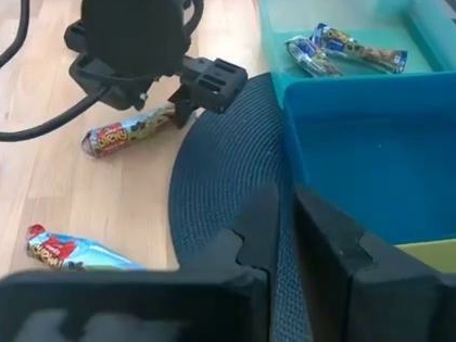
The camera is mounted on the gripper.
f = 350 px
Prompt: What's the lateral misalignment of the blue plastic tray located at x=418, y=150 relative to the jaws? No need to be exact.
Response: Roughly 0.20 m to the right for the blue plastic tray located at x=418, y=150.

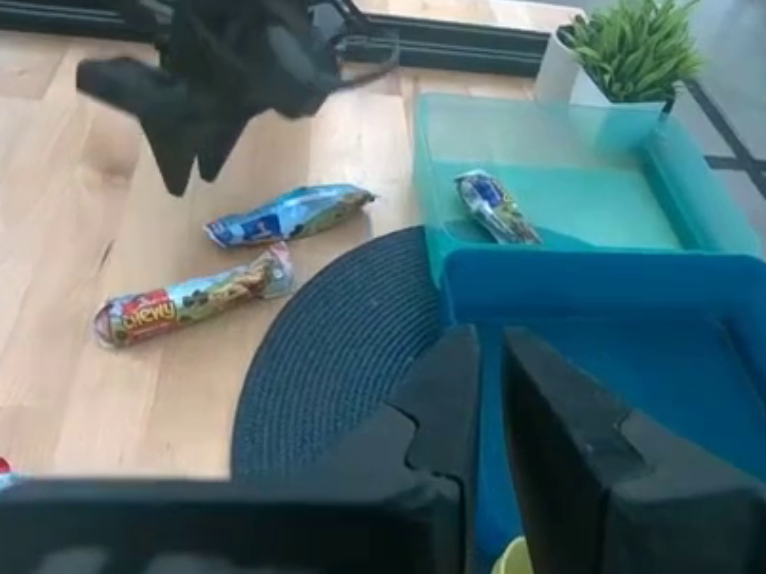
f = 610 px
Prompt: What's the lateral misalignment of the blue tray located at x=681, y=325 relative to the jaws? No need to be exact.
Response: Roughly 0.20 m to the right for the blue tray located at x=681, y=325.

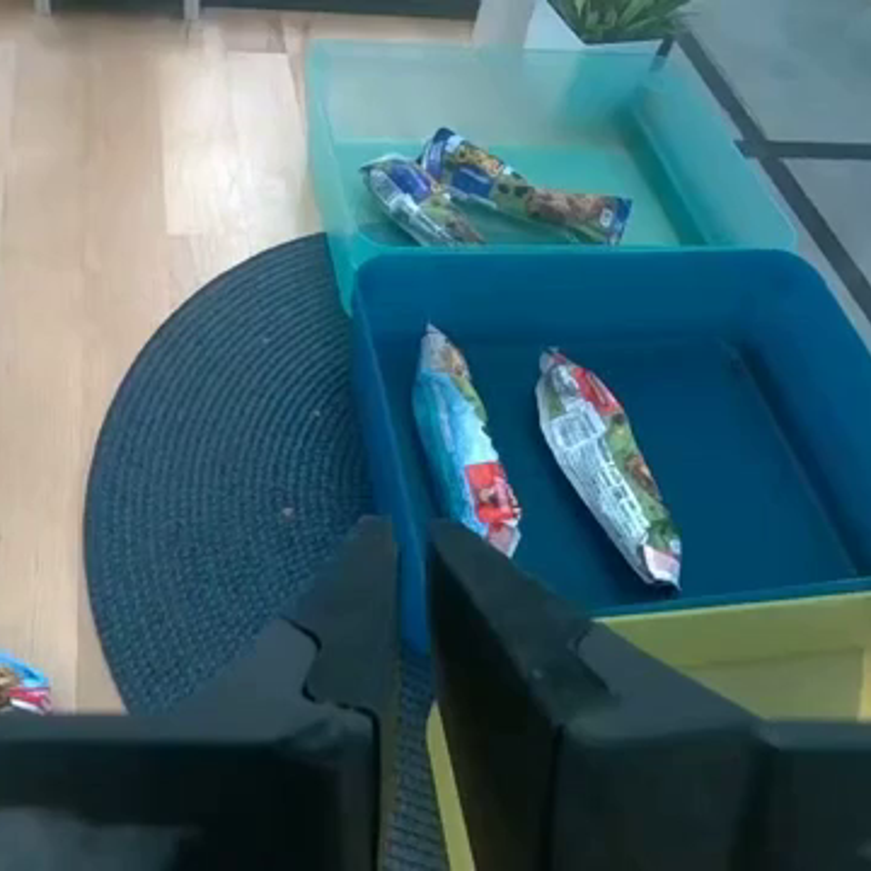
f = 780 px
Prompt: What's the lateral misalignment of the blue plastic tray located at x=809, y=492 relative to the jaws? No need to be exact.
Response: Roughly 0.25 m to the right for the blue plastic tray located at x=809, y=492.

